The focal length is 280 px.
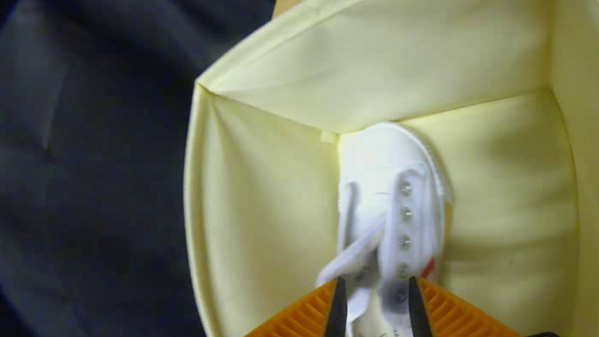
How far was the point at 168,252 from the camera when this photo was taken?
593 millimetres

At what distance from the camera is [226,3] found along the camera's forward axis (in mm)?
634

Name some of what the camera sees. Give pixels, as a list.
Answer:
- open storage box (416, 28)
- white canvas shoe (390, 217)

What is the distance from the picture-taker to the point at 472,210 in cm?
20.2

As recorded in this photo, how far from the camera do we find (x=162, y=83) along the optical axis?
64.4 centimetres

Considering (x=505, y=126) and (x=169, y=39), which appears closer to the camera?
(x=505, y=126)

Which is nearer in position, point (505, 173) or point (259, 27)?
point (505, 173)

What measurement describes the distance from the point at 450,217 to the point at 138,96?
694 mm

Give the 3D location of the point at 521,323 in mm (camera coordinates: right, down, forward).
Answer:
(184, 165, 155)

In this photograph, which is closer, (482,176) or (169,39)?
(482,176)

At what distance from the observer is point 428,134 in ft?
0.752

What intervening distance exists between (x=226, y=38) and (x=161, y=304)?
790 millimetres

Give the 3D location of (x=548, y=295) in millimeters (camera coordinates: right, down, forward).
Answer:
(197, 127, 142)

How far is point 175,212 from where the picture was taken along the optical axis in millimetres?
633

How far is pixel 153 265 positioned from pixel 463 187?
0.643 meters

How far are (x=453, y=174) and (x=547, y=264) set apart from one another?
12.5cm

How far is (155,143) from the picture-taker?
0.620 meters

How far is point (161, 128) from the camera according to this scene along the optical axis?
24.99 inches
